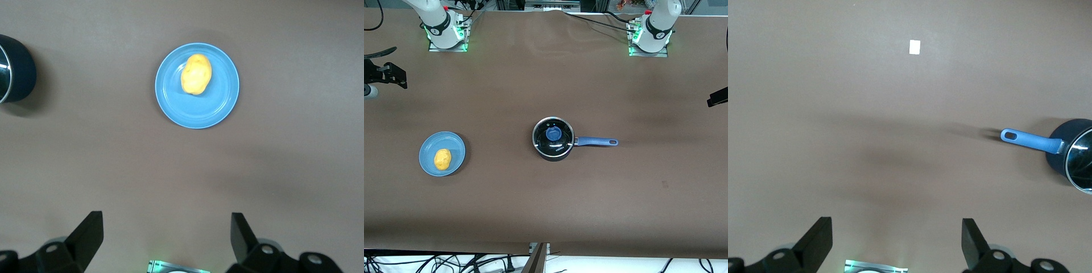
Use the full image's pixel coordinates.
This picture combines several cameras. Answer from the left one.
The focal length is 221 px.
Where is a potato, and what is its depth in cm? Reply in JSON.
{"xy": [196, 74], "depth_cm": 48.4}
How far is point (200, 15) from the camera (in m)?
0.51
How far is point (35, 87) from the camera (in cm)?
56.0
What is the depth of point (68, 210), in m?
0.64
